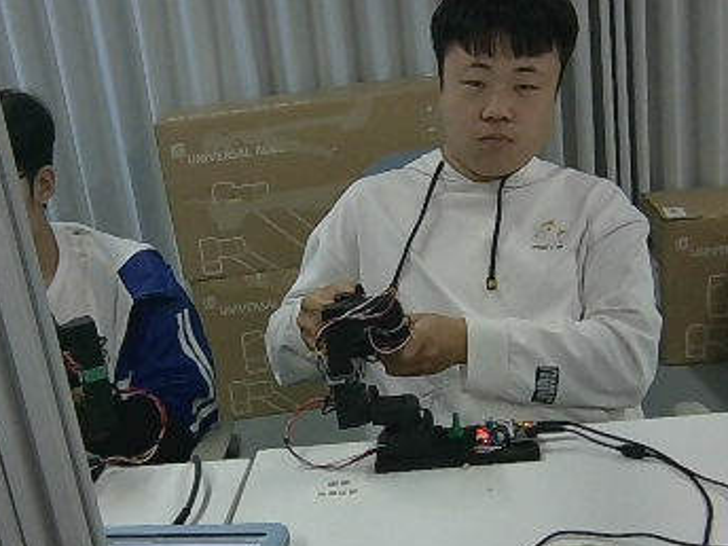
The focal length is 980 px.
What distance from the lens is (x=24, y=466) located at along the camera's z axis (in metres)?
0.469

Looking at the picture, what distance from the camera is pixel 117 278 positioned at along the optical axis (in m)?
1.523

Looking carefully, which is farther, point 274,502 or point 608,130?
point 608,130

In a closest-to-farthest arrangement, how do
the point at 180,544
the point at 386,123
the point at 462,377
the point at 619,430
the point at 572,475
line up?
the point at 180,544 < the point at 572,475 < the point at 619,430 < the point at 462,377 < the point at 386,123

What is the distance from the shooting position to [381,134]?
2.936 metres

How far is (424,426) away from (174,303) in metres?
0.542

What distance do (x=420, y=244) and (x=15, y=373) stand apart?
105.8 centimetres

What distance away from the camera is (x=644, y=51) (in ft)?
10.473

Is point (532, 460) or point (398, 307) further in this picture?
point (398, 307)

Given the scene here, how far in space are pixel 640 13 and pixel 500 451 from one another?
2373 mm

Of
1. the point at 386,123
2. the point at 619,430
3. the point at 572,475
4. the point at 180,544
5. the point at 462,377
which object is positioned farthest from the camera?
the point at 386,123

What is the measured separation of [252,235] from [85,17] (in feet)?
3.116

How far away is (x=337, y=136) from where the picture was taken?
9.579 feet

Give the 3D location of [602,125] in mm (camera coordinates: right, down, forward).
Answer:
(785, -484, 3272)

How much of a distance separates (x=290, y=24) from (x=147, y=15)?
1.522ft

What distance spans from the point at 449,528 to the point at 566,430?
242 mm

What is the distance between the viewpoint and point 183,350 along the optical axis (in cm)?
150.9

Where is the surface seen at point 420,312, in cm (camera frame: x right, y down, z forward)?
(8.3, 5.8, 145.4)

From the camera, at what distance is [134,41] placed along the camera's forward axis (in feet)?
10.651

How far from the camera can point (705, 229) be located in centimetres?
293.8

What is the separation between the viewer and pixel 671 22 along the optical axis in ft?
10.382

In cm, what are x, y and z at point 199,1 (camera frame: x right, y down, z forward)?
(-52.6, -87.1, 320.5)

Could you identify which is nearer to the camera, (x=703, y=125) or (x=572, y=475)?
(x=572, y=475)
